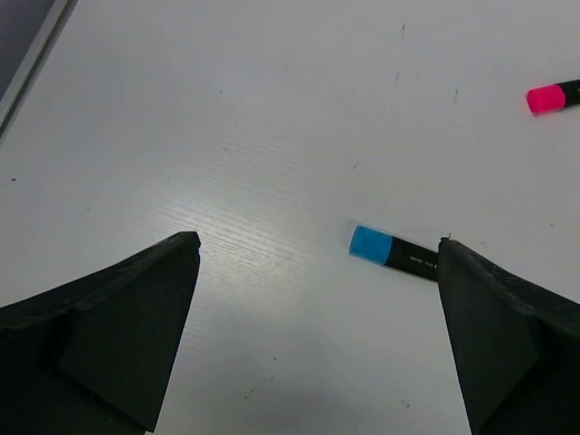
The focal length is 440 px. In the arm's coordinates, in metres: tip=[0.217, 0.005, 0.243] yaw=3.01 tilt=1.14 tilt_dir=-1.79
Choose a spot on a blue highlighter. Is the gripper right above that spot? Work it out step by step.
Blue highlighter: at (371, 245)
Going straight down, the gripper lands at: (273, 283)
Gap right in the image ~ 0.081 m
Gap up in the image ~ 0.033 m
Image right, in the arm's axes = (cos(yaw), sin(yaw)) = (cos(3.01), sin(3.01)) = (-0.991, 0.131)
Image up, in the arm's axes = (-sin(yaw), cos(yaw)) = (-0.131, -0.991)
Move = gap right * image right + gap up * image up = 0.081 * (-0.991, 0.131) + 0.033 * (-0.131, -0.991) = (-0.085, -0.022) m
Goal = tip + move = (0.217, 0.005) + (-0.085, -0.022) = (0.132, -0.017) m
Length of the move = sqrt((-0.085)**2 + (-0.022)**2) = 0.088 m
Lined up (within 0.02 m)? 0.088 >= 0.02, so no
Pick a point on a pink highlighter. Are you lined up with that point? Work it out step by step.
Pink highlighter: at (552, 97)
Going straight down, the gripper lands at: (273, 283)
Gap right in the image ~ 0.274 m
Gap up in the image ~ 0.189 m
Image right, in the arm's axes = (cos(yaw), sin(yaw)) = (cos(3.01), sin(3.01)) = (-0.991, 0.131)
Image up, in the arm's axes = (-sin(yaw), cos(yaw)) = (-0.131, -0.991)
Move = gap right * image right + gap up * image up = 0.274 * (-0.991, 0.131) + 0.189 * (-0.131, -0.991) = (-0.296, -0.151) m
Goal = tip + move = (0.217, 0.005) + (-0.296, -0.151) = (-0.079, -0.146) m
Length of the move = sqrt((-0.296)**2 + (-0.151)**2) = 0.332 m
Lined up (within 0.02 m)? 0.332 >= 0.02, so no
